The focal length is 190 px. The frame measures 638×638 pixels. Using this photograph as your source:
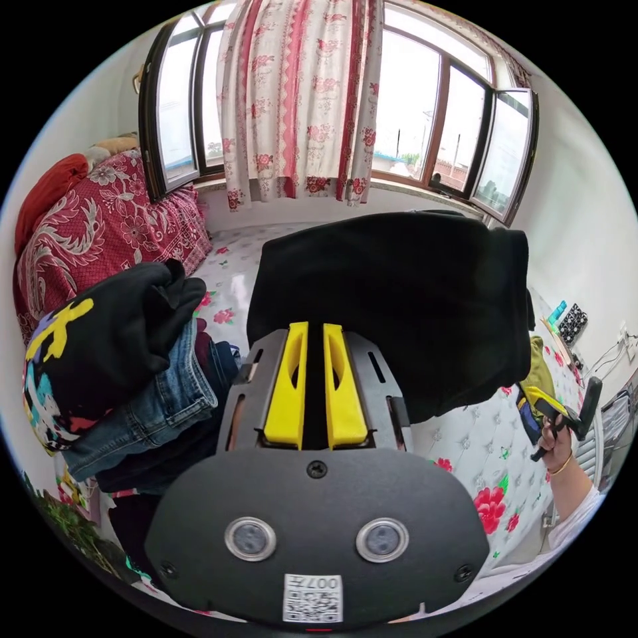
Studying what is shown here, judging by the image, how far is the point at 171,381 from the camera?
16.7 centimetres

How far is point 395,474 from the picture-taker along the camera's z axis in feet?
0.142

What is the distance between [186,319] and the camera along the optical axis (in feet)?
0.743

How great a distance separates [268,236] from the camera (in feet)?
3.266

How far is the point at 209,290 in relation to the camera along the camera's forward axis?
2.376 ft

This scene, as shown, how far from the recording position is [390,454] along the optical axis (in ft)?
0.161

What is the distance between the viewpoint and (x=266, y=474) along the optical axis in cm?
4.4

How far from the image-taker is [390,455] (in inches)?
1.93
